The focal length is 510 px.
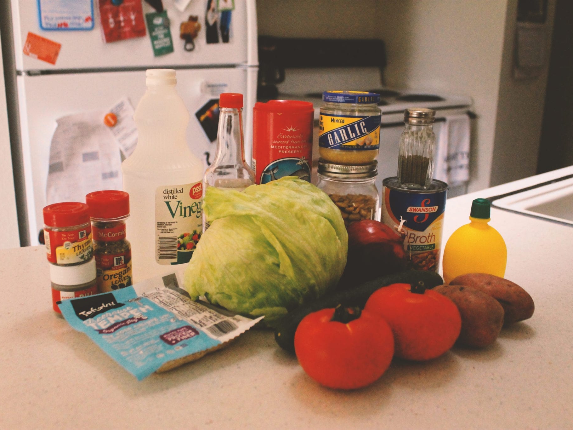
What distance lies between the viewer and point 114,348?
58cm

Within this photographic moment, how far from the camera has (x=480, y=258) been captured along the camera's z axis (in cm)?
78

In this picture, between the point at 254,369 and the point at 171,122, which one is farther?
the point at 171,122

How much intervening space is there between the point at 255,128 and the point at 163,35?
3.88 feet

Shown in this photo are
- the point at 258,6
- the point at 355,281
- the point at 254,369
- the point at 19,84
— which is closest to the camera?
the point at 254,369

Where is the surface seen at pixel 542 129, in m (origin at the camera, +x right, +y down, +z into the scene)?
(1.73, -0.58, 3.49)

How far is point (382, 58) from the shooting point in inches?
128

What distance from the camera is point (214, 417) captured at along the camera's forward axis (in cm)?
51

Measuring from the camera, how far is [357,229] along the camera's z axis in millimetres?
752

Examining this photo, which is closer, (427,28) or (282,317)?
(282,317)

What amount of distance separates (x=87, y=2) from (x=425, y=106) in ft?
5.57

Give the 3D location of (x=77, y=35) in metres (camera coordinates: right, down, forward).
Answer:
(-0.68, -0.59, 1.67)

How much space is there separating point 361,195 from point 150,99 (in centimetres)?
37

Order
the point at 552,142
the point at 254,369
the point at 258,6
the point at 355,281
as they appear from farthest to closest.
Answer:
the point at 552,142, the point at 258,6, the point at 355,281, the point at 254,369

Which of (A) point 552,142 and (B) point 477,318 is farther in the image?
(A) point 552,142

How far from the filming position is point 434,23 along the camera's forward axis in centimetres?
300

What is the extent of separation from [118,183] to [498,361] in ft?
5.10

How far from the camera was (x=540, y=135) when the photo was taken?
3.36 meters

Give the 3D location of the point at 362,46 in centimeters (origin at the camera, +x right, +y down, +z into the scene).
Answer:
(46, -103, 314)

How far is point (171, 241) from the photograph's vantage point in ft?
2.52

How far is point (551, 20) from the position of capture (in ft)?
10.1

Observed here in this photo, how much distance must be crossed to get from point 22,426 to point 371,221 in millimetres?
501

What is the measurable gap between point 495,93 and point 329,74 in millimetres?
923
